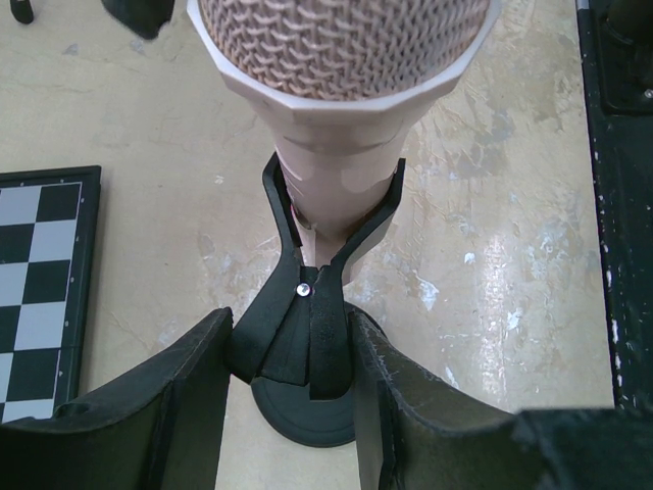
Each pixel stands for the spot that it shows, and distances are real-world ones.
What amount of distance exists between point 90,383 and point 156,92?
0.913 ft

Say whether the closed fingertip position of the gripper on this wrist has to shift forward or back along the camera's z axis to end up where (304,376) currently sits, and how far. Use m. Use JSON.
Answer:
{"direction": "back", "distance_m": 0.020}

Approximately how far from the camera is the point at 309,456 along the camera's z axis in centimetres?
31.5

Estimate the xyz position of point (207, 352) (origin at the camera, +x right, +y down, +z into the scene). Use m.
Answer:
(-0.030, 0.027, 0.110)

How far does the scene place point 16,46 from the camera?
1.494ft

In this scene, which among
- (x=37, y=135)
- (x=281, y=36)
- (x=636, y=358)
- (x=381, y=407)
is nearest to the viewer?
(x=281, y=36)

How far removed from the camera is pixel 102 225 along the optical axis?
38.1 cm

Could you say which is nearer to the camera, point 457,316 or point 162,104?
point 457,316

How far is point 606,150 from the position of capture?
1.313 feet

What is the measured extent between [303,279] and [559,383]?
0.935 ft

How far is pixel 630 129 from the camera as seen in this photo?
40.6cm

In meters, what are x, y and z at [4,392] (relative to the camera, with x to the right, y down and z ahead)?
(-0.237, 0.109, 0.311)

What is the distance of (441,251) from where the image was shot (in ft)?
1.215

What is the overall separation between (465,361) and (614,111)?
10.81 inches

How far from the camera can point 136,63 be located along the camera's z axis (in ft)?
1.459

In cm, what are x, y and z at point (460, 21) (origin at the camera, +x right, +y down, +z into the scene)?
(1.9, -3.2, 6.4)

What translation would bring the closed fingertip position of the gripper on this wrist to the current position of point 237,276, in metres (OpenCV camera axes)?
(-0.062, 0.000, 0.216)

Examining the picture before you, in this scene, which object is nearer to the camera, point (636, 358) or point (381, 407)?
point (381, 407)

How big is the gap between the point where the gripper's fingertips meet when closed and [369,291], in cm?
21.7

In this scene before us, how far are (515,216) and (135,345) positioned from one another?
1.097ft

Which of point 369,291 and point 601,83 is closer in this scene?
point 369,291

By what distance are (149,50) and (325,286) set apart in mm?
425

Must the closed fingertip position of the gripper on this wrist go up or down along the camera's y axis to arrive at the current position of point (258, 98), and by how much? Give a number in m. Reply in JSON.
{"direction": "up", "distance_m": 0.049}

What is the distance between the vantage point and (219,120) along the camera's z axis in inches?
16.47

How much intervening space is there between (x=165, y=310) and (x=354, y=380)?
265 mm

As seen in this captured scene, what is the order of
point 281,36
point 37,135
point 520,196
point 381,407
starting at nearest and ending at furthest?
point 281,36, point 381,407, point 520,196, point 37,135

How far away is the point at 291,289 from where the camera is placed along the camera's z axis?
132 mm
